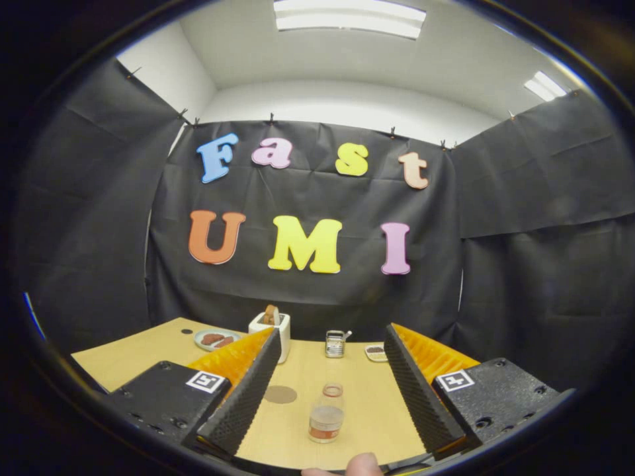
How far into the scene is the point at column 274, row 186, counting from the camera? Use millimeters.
~1151 millimeters
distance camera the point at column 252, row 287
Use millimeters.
~1004 millimeters
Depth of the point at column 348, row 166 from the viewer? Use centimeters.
~118 centimeters
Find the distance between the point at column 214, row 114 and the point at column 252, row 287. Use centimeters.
~170 centimeters
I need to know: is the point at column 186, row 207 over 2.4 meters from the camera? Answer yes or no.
no
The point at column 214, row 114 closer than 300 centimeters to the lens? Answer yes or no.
yes
